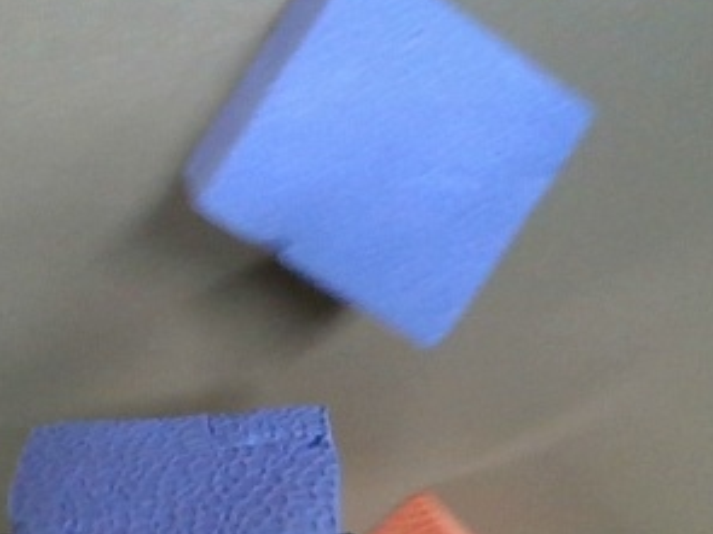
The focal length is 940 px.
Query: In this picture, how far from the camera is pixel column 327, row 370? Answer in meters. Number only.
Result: 0.258
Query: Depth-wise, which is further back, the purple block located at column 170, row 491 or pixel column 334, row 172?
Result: pixel column 334, row 172
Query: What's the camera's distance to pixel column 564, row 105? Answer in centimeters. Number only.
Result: 19.6
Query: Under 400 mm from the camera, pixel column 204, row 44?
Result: yes
